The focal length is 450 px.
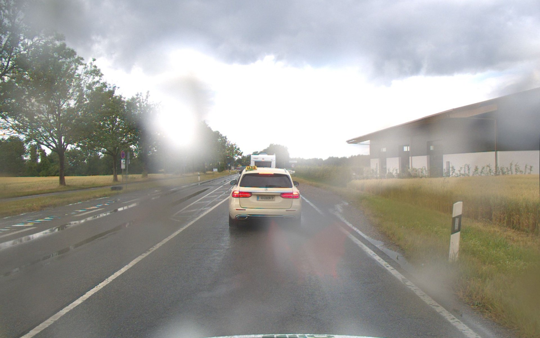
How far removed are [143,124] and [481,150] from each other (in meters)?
38.5

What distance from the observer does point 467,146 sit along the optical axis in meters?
53.6

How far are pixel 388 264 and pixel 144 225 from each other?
7.22 metres

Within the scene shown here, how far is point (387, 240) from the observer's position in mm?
9692

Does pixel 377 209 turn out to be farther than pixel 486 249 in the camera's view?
Yes

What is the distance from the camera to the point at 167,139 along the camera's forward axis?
68486mm

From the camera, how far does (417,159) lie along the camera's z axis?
233ft

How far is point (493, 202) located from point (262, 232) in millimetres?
7916

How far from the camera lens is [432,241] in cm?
802

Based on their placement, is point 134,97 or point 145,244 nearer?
point 145,244

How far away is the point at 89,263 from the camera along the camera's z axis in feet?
24.2

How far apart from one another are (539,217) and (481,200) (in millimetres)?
2901

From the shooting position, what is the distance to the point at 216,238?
9.86m

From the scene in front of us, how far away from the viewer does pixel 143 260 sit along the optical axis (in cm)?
745

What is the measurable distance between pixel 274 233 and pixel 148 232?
2.99 metres

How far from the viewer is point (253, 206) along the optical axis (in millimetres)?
10614

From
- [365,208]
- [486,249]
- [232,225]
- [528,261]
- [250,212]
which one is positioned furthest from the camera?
[365,208]

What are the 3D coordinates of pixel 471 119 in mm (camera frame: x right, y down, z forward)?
(22709, -5208, 52434)

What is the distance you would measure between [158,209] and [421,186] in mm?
12200

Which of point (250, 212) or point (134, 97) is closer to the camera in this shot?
point (250, 212)

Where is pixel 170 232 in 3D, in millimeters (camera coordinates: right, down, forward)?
(-2425, 1474, 10641)

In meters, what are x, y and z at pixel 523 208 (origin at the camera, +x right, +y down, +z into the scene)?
(6.92, 1.10, 12.61)

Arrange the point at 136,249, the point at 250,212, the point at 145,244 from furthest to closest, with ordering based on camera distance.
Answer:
the point at 250,212 > the point at 145,244 > the point at 136,249
